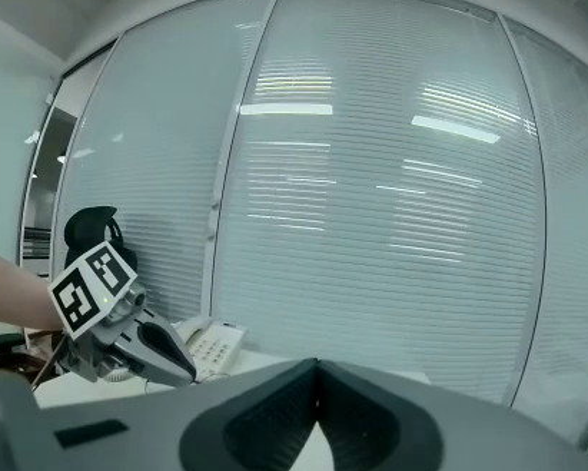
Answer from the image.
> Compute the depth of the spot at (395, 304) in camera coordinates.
541 millimetres
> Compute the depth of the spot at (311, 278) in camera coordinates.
601 millimetres
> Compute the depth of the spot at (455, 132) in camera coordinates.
552 millimetres
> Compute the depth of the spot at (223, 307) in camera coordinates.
648 millimetres
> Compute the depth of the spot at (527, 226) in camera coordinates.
465 millimetres
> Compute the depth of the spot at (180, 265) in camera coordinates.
706 millimetres
